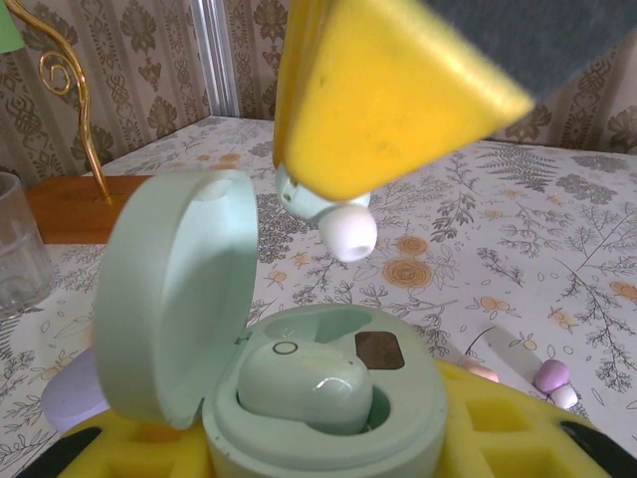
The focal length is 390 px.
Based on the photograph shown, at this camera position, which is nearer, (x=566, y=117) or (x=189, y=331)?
(x=189, y=331)

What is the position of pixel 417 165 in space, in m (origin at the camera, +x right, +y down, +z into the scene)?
(0.016, -0.013, 0.066)

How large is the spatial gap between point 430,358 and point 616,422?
0.206 metres

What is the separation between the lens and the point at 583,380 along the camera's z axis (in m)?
0.226

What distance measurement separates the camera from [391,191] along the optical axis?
44.2 cm

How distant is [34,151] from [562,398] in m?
0.584

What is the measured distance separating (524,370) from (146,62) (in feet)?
2.120

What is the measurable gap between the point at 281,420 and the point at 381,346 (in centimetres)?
2.7

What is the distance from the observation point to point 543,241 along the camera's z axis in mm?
348

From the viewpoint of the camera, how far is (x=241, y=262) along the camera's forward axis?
96mm

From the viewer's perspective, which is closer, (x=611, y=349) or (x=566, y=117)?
(x=611, y=349)

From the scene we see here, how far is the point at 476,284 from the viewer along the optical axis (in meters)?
0.302

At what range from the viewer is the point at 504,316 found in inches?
10.72

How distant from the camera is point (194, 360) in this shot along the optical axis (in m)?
0.073

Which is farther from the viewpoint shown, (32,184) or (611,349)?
(32,184)

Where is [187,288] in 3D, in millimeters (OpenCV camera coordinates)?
(-26, 9, 74)

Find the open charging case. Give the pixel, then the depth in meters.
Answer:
(398,393), 0.059 meters

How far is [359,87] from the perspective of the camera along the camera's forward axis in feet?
0.189
